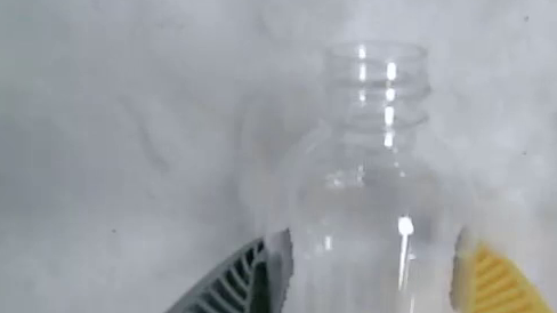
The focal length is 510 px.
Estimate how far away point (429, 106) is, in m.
0.124
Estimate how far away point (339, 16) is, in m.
0.112
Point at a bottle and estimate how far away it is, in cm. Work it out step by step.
Position in the image: (374, 210)
Opposite edges: (291, 242), (455, 242)
Apparent size = 455 - 291 = 164 px
Physical size ≈ 4.3 cm
Depth = focal length * physical size / apparent size = 510 * 4.3 / 164 = 13.4 cm
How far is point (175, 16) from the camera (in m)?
0.112
